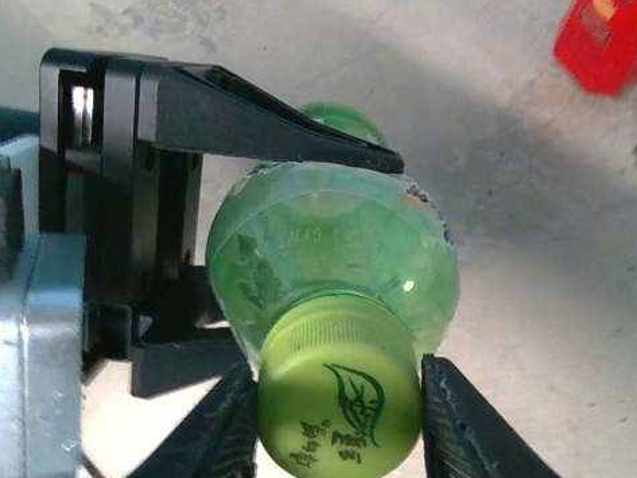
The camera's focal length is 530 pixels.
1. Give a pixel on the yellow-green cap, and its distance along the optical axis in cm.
(340, 407), 9.1 centimeters
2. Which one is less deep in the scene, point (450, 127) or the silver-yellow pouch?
No silver-yellow pouch in view, so I can't say.
